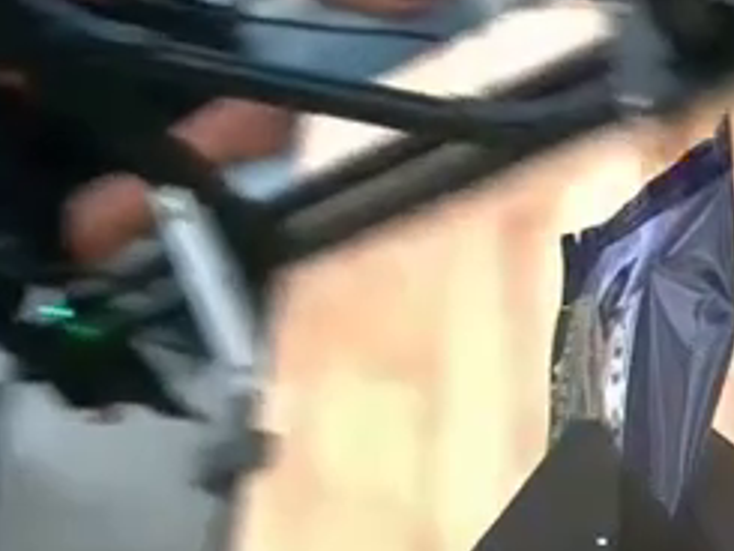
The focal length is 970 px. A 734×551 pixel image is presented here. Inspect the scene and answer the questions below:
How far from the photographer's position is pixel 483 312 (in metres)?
0.609

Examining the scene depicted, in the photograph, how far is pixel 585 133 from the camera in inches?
25.59

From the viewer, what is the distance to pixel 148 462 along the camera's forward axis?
2181 millimetres

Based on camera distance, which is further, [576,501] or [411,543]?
[411,543]

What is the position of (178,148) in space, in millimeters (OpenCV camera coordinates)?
(-123, -86, 694)

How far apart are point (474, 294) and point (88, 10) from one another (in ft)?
0.977

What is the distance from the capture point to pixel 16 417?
104.89 inches

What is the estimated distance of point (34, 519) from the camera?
2.327 metres

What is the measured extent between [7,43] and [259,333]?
0.830 ft

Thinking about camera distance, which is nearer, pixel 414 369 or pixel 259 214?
pixel 414 369

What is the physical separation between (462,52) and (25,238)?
395 mm

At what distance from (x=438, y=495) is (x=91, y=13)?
366 mm

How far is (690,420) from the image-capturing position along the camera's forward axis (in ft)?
0.294

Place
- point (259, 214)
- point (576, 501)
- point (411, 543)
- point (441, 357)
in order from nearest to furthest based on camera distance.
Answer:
point (576, 501)
point (411, 543)
point (441, 357)
point (259, 214)

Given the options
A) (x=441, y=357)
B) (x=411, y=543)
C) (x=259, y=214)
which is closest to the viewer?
(x=411, y=543)

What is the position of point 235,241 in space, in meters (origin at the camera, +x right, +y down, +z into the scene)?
(-0.093, -0.025, 0.749)

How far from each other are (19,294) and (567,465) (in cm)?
83.1

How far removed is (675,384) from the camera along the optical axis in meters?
0.090

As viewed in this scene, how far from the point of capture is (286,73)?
2.110ft

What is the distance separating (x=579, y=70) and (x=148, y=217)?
0.362 metres

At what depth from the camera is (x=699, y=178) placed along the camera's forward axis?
9.4cm

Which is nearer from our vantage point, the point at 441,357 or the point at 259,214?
the point at 441,357

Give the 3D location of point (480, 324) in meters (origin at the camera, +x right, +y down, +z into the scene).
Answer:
(0.073, 0.031, 0.604)
